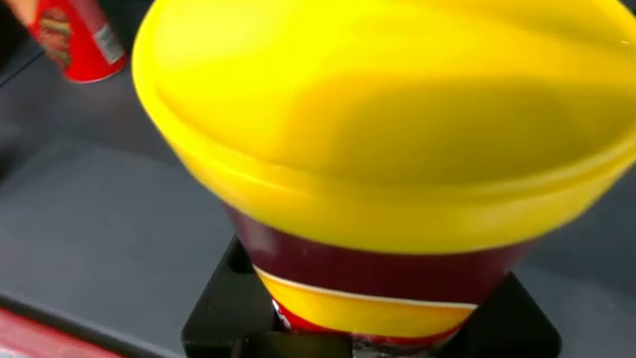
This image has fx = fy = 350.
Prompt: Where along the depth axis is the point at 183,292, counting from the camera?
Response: About 24.2 cm.

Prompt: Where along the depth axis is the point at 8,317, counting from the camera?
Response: About 23.7 cm.

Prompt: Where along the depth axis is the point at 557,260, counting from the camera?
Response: About 25.8 cm.

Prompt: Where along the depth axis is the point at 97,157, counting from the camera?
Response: About 31.7 cm.

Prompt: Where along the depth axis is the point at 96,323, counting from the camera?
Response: About 23.0 cm.

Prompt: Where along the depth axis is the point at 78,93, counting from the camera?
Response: About 36.9 cm.

